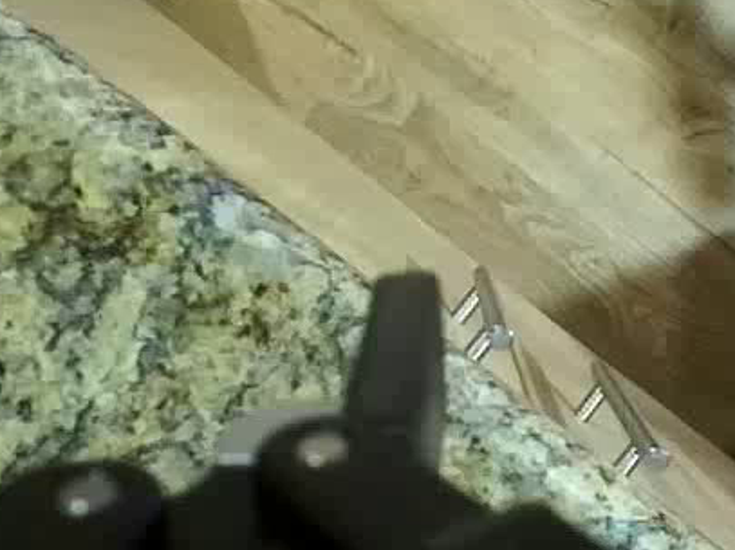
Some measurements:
| the spot at (93,170) distance from lens | 45cm |
| farther-by the spot at (235,11) vs the spot at (232,267) | 86cm |
| further back: the spot at (385,388) or the spot at (409,0) | the spot at (409,0) |
| farther object (the spot at (264,255) | the spot at (502,253)) | the spot at (502,253) |
| Euclidean the spot at (385,388)–the spot at (235,11) | 121cm |
| dist the spot at (264,255) to the spot at (232,267) | 1cm |
